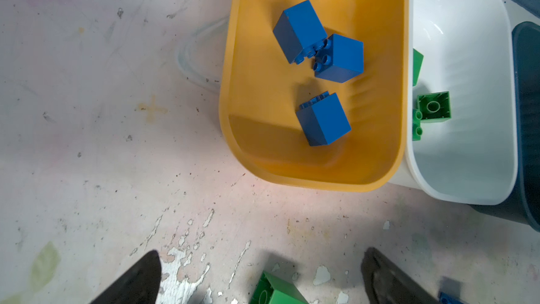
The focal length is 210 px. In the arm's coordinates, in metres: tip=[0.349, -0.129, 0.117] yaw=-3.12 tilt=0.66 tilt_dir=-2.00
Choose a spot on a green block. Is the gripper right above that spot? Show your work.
Green block: pixel (277, 291)
Where the gripper would land: (222, 209)
Offset right in the picture ≈ 0.042 m
Offset up in the picture ≈ -0.059 m
Picture right, in the arm's axes = (cos(yaw), sin(yaw)) = (cos(-3.12), sin(-3.12)) = (-1.000, -0.022)
Picture up, in the arm's axes = (-sin(yaw), cos(yaw)) = (0.022, -1.000)
Move = offset right × picture right + offset up × picture up = 0.042 × (-1.000, -0.022) + (-0.059) × (0.022, -1.000) = (-0.043, 0.058) m
Target = tip + move = (0.349, -0.129) + (-0.043, 0.058) = (0.306, -0.071) m
Length of the move = √((-0.043)² + 0.058²) = 0.072 m
Lined up (within 0.02 m)? 0.072 ≥ 0.02, so no
